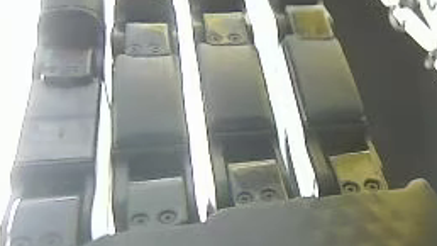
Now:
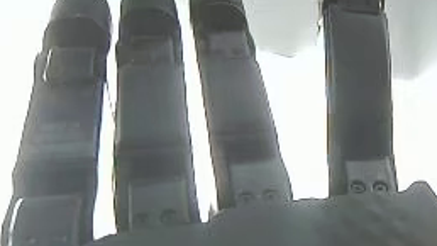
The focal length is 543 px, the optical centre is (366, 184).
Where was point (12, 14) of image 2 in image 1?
out of view
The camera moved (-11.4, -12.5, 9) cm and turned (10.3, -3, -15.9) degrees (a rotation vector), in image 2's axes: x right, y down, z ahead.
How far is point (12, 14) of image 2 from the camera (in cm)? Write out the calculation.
In image 1: out of view, so can't triangulate
Estimated depth ~ 22.1 cm
